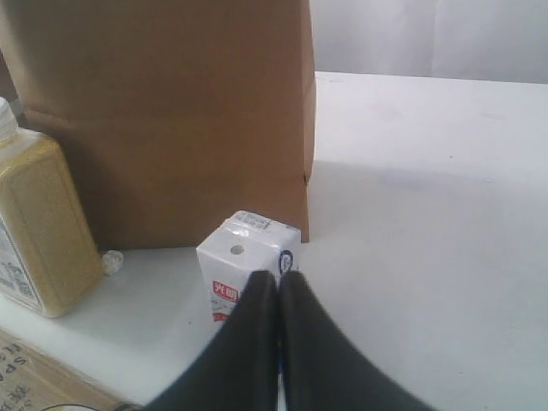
(1) Check which of the spot at <532, 105> and the spot at <397, 251> is farther from the camera.
Solution: the spot at <532, 105>
(2) Does the camera see the spot at <309, 125> from a shorter distance than the spot at <224, 232>?
Solution: no
(3) how far apart the spot at <224, 232> and the spot at <75, 21>
Round it.
Solution: 16 cm
(4) depth of the spot at <75, 21>
Round it.
Solution: 29 cm
(5) Distance of the spot at <442, 301> from the lens? Round it.
Solution: 35 cm
(6) Find the depth of the spot at <39, 324>. Round it.
Solution: 37 cm
